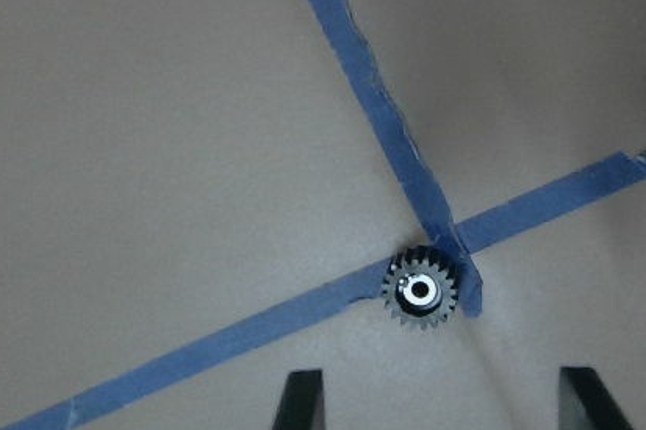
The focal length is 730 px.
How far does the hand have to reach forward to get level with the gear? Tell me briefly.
Estimated 0.052 meters.
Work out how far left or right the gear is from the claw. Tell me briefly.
Looks like 0.002 meters left.
